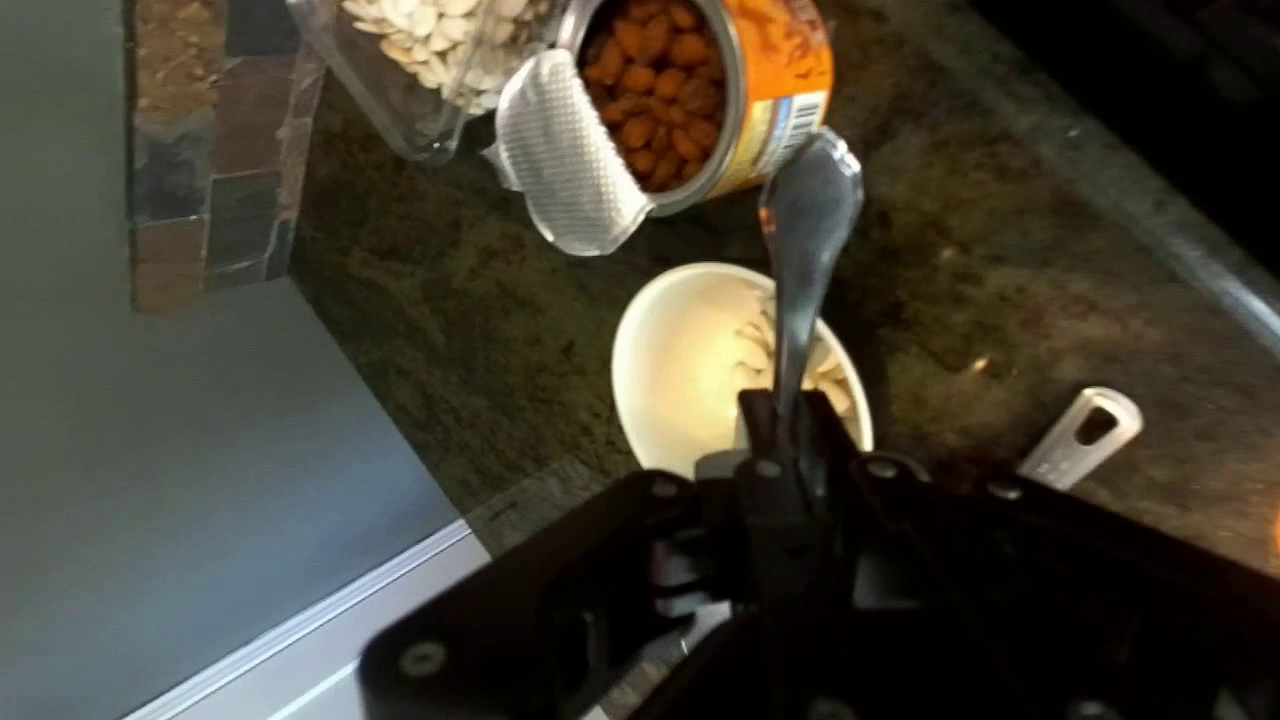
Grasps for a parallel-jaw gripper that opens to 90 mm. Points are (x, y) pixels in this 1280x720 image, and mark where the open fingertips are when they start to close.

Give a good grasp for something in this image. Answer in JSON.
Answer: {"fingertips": [[1031, 397], [1146, 475]]}

